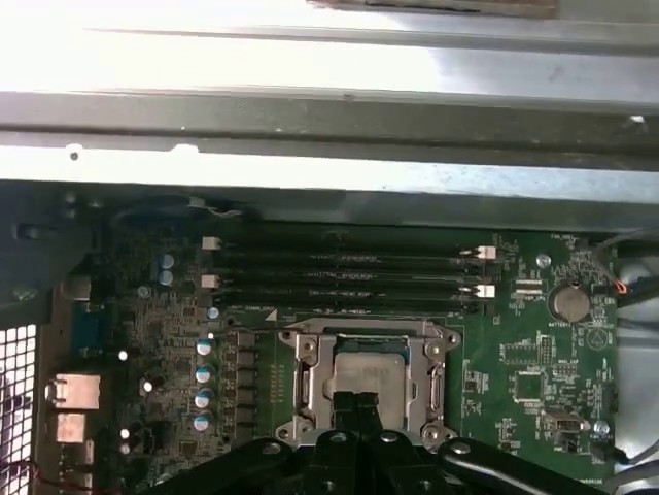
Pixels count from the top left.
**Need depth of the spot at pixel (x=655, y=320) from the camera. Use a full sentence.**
The spot at pixel (x=655, y=320) has a depth from the camera of 0.251 m.

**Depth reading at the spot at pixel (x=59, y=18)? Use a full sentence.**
Along the camera's viewing axis, the spot at pixel (x=59, y=18) is 0.257 m out.

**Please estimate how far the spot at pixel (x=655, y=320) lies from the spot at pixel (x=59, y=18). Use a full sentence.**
The spot at pixel (x=655, y=320) and the spot at pixel (x=59, y=18) sit about 0.420 m from each other.

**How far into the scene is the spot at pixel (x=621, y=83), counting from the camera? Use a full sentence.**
Along the camera's viewing axis, the spot at pixel (x=621, y=83) is 0.260 m out.

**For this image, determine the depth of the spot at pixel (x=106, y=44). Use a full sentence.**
The image puts the spot at pixel (x=106, y=44) at a depth of 0.258 m.

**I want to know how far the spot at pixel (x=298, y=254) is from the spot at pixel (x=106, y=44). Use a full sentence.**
The 3D distance between the spot at pixel (x=298, y=254) and the spot at pixel (x=106, y=44) comes to 0.184 m.

